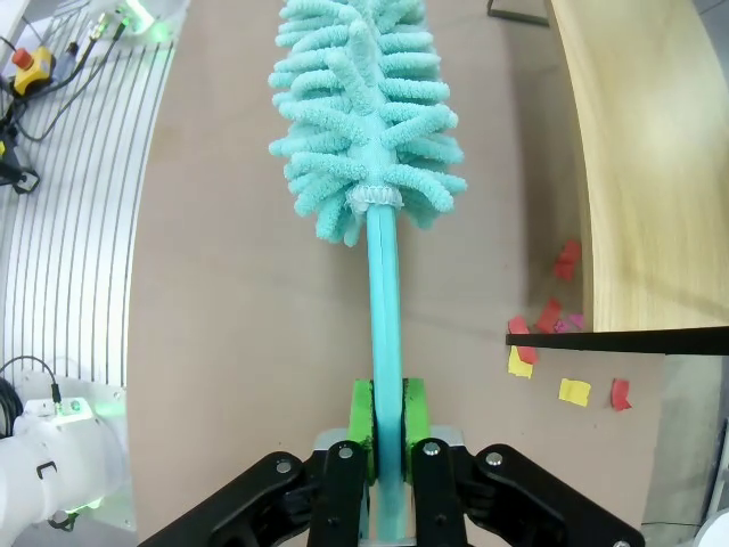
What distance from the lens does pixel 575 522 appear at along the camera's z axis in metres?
0.072

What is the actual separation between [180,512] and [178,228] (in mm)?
310

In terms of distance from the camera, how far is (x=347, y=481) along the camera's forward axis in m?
0.094

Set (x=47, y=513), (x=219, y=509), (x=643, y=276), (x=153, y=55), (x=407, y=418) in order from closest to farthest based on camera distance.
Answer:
(x=219, y=509), (x=407, y=418), (x=643, y=276), (x=47, y=513), (x=153, y=55)

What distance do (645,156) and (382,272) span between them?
23.2cm

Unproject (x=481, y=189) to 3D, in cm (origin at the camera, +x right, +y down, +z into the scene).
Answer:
(12.0, -9.5, 39.7)

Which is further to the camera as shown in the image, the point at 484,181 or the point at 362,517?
the point at 484,181

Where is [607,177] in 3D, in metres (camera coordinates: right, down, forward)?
(0.161, -0.069, 0.230)

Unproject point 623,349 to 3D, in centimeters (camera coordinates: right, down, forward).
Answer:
(13.4, 3.4, 17.9)

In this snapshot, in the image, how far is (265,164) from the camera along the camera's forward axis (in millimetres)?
406

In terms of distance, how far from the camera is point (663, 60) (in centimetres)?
24.0

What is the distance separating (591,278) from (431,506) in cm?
19.6

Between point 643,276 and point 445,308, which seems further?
point 445,308

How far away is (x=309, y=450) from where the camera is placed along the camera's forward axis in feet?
1.228

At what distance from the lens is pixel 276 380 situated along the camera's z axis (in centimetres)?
38.3

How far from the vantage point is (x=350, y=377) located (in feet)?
1.250

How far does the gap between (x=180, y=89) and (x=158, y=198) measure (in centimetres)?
14.0

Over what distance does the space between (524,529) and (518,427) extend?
1.038ft

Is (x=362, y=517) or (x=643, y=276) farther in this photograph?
(x=643, y=276)

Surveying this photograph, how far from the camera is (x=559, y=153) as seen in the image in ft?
1.314

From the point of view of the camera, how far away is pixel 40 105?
582mm

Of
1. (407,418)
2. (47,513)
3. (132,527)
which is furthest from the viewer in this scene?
(132,527)

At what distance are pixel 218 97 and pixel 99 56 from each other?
42.7cm
